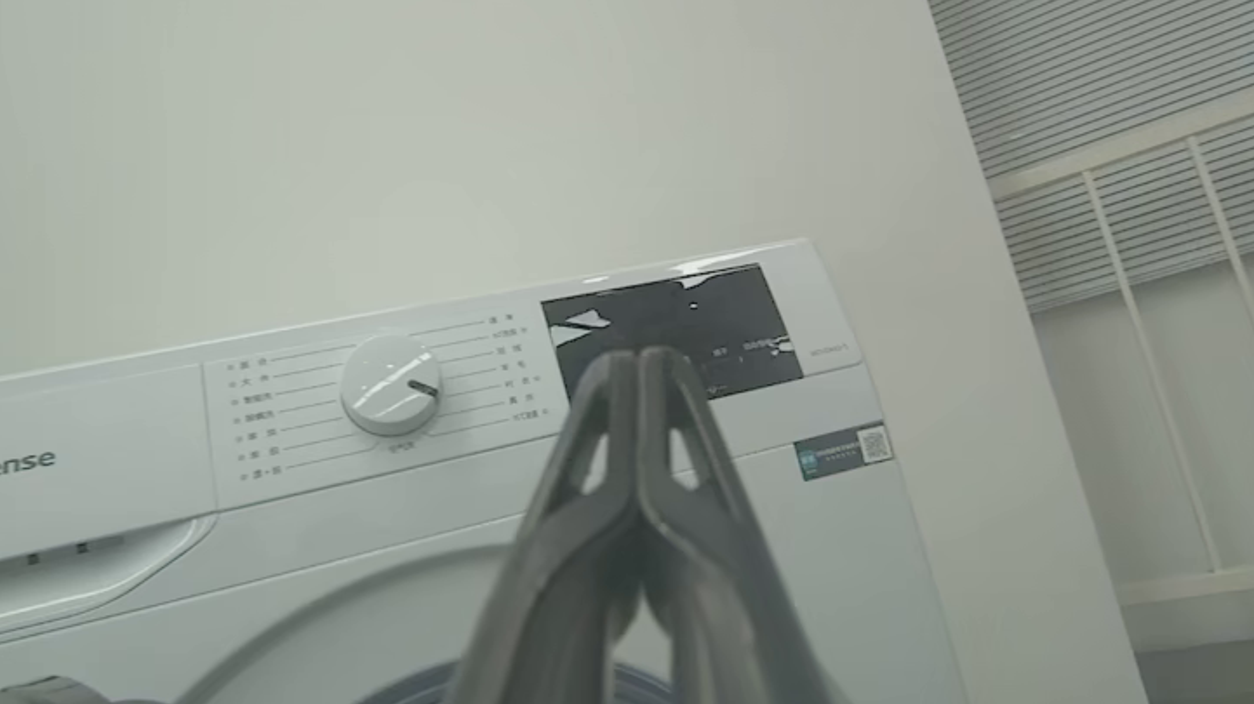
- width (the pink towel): not visible
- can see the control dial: true
